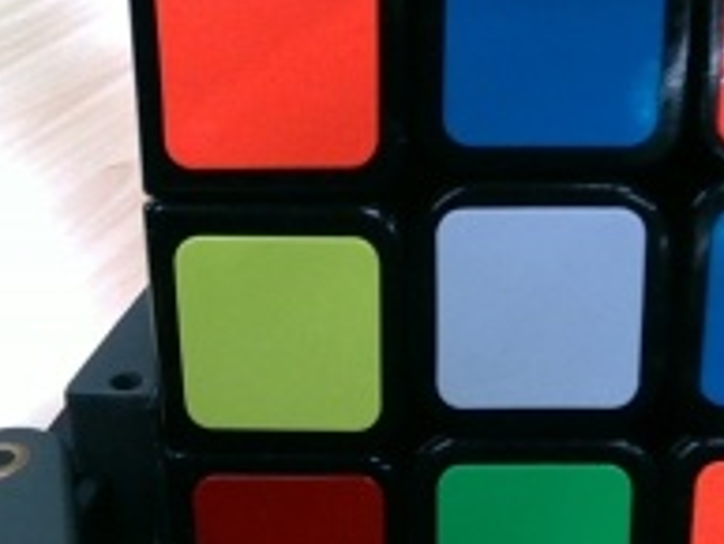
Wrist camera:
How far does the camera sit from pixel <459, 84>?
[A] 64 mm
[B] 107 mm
[A] 64 mm
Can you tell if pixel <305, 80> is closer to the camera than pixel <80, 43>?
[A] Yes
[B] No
[A] Yes
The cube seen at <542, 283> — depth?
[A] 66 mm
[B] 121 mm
[A] 66 mm
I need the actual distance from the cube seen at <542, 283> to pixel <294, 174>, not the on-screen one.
22 mm.
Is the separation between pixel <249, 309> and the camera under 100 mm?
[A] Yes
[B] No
[A] Yes
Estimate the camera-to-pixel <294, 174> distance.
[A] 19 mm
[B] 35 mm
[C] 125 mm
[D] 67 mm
[D] 67 mm
